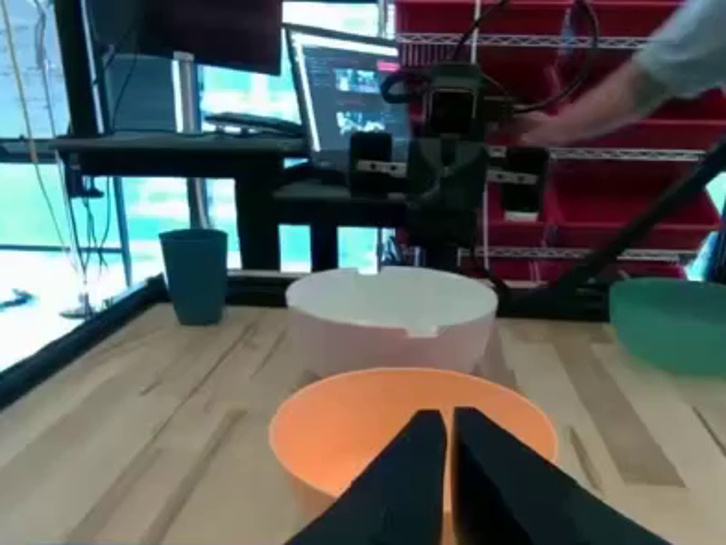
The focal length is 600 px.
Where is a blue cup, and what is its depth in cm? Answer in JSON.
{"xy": [193, 246], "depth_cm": 68.0}
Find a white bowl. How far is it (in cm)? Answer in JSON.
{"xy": [436, 331], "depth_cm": 39.5}
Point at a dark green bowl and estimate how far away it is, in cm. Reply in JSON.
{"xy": [702, 329], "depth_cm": 57.3}
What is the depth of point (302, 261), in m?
1.143
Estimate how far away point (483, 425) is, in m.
0.096
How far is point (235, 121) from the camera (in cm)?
130.1
